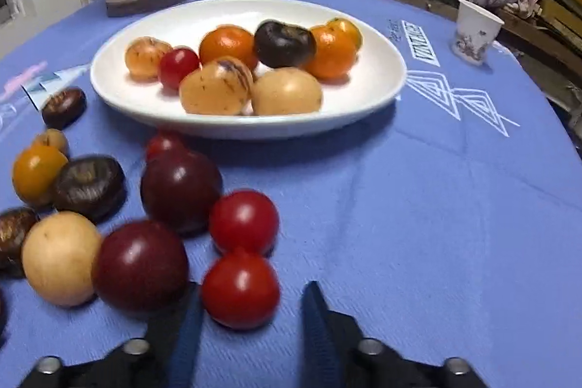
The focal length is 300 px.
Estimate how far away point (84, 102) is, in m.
0.209
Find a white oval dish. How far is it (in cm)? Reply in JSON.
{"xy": [377, 78], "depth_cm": 20.6}
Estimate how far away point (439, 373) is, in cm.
6.2
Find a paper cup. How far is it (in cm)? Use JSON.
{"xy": [474, 31], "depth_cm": 25.7}
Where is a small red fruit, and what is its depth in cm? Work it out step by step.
Pixel: (241, 292)
Edge pixels: (207, 273), (276, 307)
Size in the image = √((276 - 207)² + (307 - 273)²) = 77 px
Physical size ≈ 2.9 cm
Depth = focal length × physical size / size in the image = 300 × 2.9 / 77 = 11.3 cm
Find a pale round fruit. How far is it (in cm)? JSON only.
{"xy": [61, 249], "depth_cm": 10.6}
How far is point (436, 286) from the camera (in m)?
0.126
